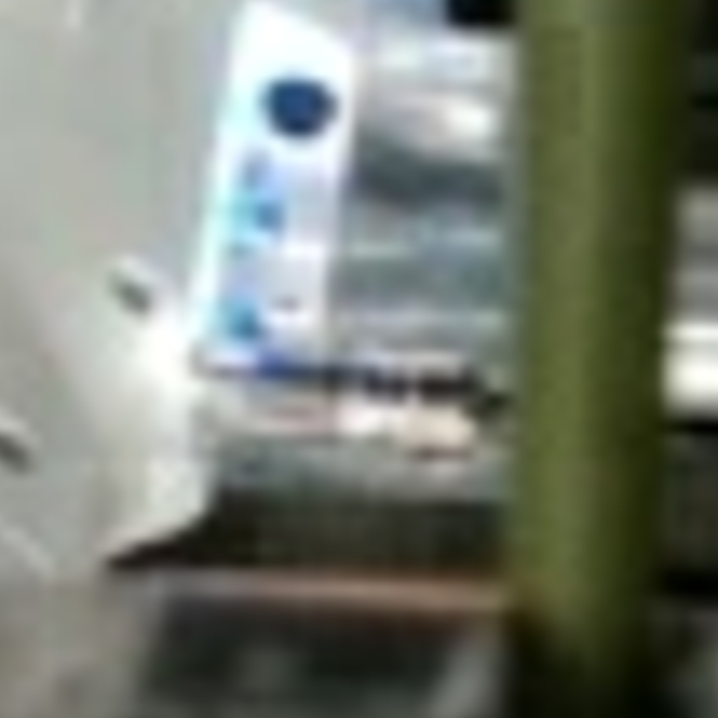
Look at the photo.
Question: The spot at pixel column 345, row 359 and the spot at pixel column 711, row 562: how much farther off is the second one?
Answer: 1637 millimeters

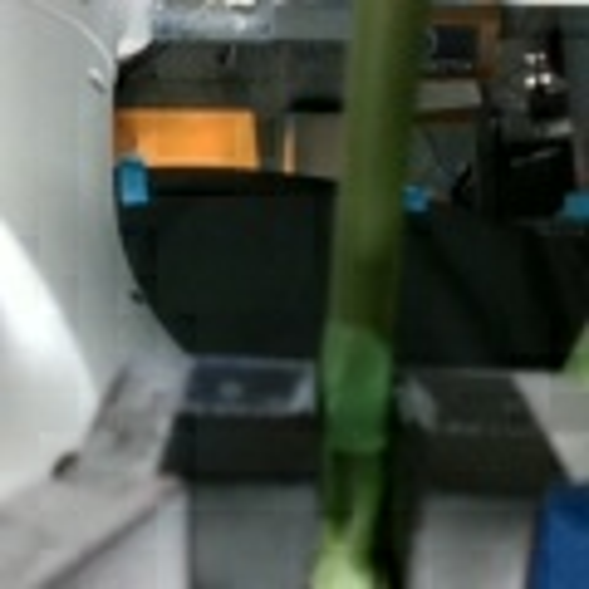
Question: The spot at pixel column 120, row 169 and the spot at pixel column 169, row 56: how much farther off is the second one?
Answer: 885 millimeters

